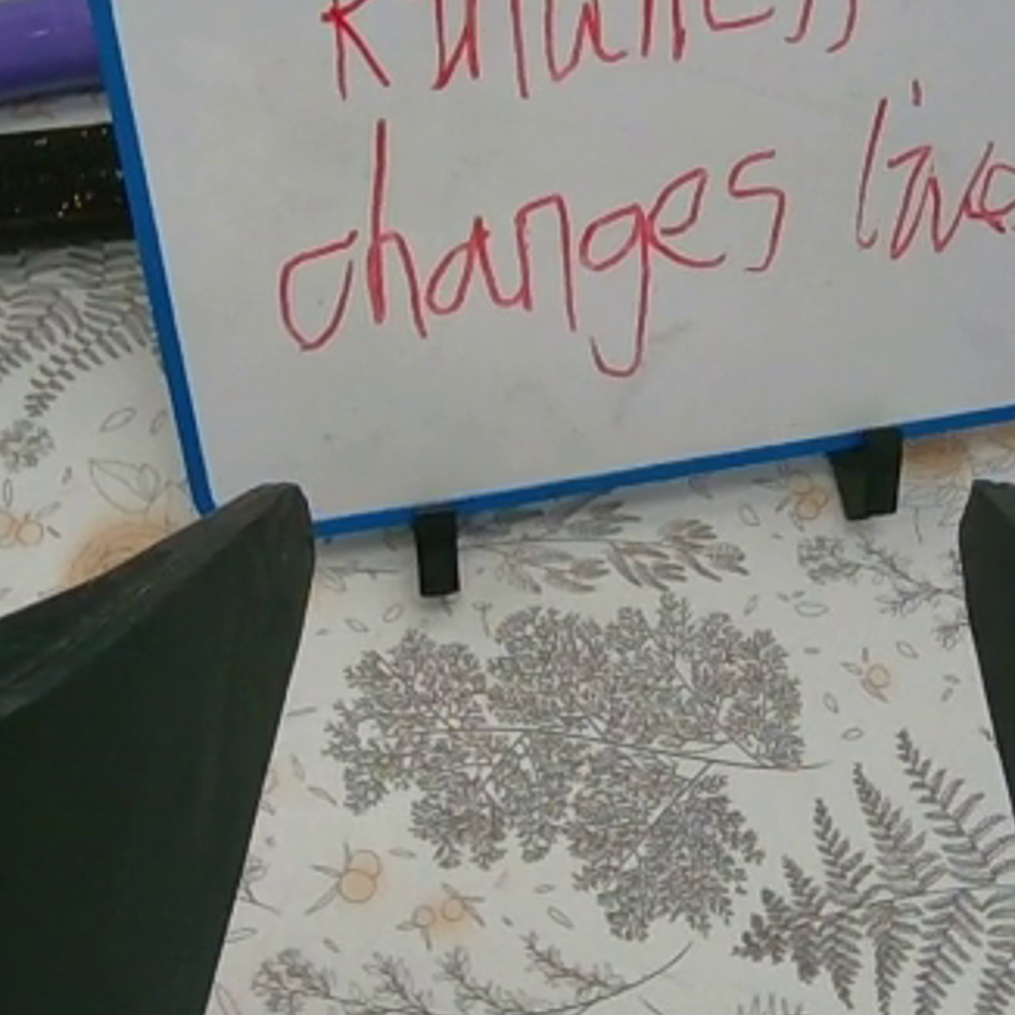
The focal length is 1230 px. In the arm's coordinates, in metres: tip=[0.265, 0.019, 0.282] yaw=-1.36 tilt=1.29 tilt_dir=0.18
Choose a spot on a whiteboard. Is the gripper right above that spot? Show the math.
Whiteboard: pixel (590, 154)
Going straight down, the gripper lands at: (543, 749)
Error right in the image ≈ 0.004 m
Error up in the image ≈ 0.166 m
Image right, in the arm's axes = (cos(yaw), sin(yaw)) = (cos(-1.36), sin(-1.36)) = (0.209, -0.978)
Image up, in the arm's axes = (-sin(yaw), cos(yaw)) = (0.978, 0.209)
Move = error right · image right + error up · image up = 0.004 · (0.209, -0.978) + 0.166 · (0.978, 0.209) = (0.163, 0.031) m
New position = tip + move = (0.265, 0.019) + (0.163, 0.031) = (0.428, 0.050) m
Distance to move = √(0.163² + 0.031²) = 0.166 m
Lined up (within 0.02 m)? 0.166 ≥ 0.02, so no
